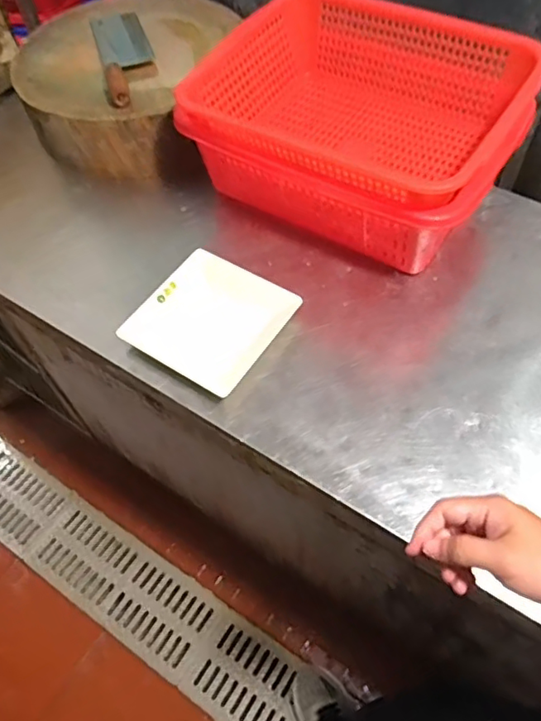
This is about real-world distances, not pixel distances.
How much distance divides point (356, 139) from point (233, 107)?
19.9cm

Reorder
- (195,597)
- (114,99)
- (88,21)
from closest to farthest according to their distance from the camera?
(114,99), (88,21), (195,597)

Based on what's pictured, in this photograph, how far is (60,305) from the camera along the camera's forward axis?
0.85 meters

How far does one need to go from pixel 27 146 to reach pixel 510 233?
885mm

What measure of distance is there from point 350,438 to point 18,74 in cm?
85.9

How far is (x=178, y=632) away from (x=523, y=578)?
1.14 metres

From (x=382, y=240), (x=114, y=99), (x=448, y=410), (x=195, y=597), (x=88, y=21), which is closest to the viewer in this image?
(x=448, y=410)

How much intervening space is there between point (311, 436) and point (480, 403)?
0.721 ft

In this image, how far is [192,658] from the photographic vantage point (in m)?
1.31

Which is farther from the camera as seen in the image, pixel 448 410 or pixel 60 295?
pixel 60 295

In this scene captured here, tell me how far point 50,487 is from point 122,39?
1119 mm

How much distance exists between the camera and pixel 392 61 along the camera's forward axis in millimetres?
894

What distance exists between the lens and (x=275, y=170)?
0.79 metres

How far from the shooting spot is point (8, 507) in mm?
1529

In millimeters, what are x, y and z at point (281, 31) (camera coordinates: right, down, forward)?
(18, -526, 912)

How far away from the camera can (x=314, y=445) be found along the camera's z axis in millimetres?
702

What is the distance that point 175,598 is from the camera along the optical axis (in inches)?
54.27

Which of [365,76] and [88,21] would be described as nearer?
[365,76]

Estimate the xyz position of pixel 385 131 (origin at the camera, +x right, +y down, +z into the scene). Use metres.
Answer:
(0.182, -0.365, 0.904)

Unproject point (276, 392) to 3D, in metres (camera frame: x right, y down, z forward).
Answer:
(0.008, 0.042, 0.754)

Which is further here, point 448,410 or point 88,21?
point 88,21

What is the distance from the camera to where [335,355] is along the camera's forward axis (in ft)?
2.55

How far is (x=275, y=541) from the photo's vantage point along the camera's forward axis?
3.524 ft
